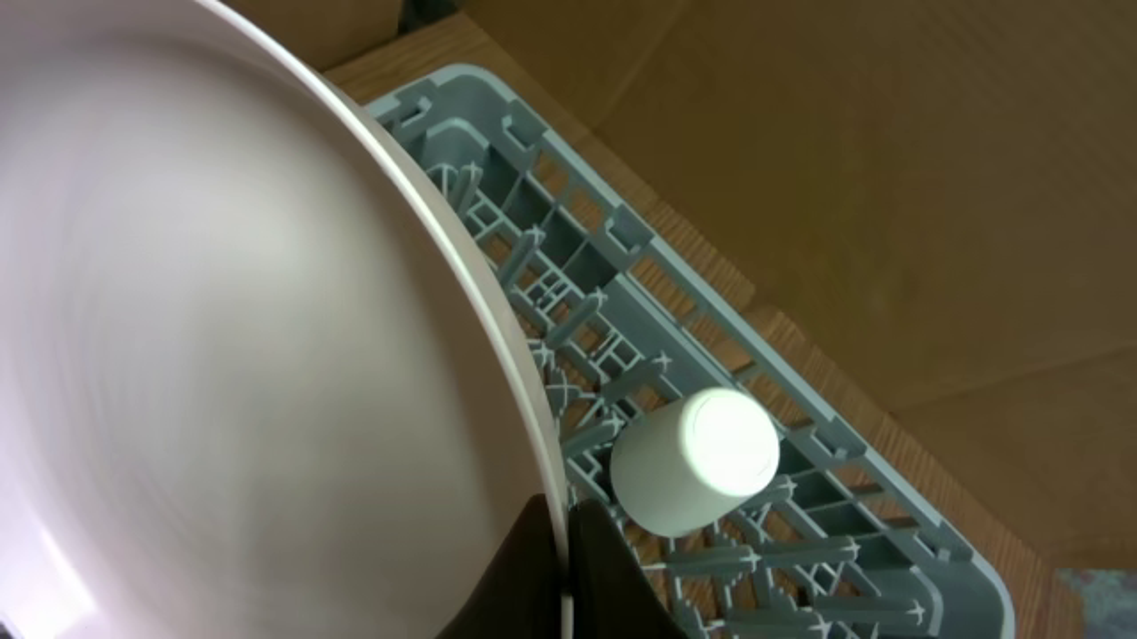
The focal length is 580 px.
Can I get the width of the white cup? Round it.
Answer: around 6 centimetres
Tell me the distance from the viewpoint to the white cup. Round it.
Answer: around 29 centimetres
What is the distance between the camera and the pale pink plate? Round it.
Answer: around 13 centimetres
